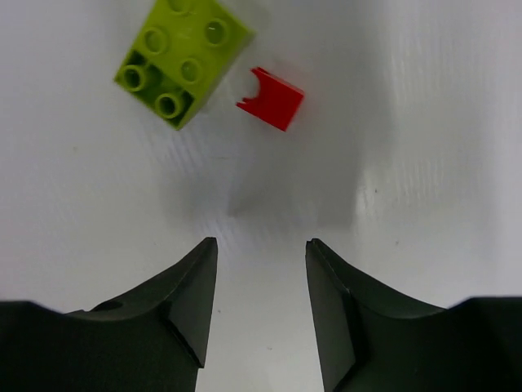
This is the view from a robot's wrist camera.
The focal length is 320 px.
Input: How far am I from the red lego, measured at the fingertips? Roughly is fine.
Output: 6 centimeters
